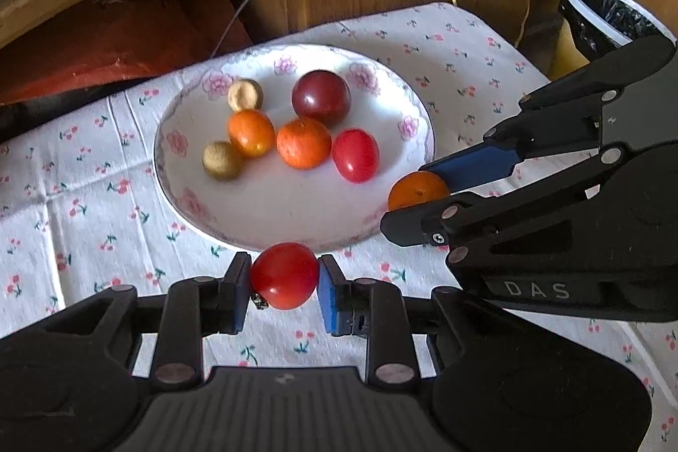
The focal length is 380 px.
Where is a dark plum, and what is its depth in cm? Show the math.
Location: (320, 98)
Endpoints: (293, 87), (351, 105)
Apparent size = sqrt((351 - 293)^2 + (105 - 87)^2) = 61 px
Actual size: about 4.2 cm
Depth = focal length * actual size / apparent size = 380 * 4.2 / 61 = 26.2 cm
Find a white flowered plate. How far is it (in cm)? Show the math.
Location: (276, 218)
Endpoints: (154, 144), (433, 151)
Apparent size = sqrt((433 - 154)^2 + (151 - 144)^2) = 279 px
Actual size: about 17.8 cm
Depth = focal length * actual size / apparent size = 380 * 17.8 / 279 = 24.2 cm
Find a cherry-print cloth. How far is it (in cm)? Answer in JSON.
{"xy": [55, 177], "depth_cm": 26.3}
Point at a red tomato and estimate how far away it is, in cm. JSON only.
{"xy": [284, 274], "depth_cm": 14.0}
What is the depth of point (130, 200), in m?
0.247
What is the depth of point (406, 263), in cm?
20.9
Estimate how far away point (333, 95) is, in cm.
24.9
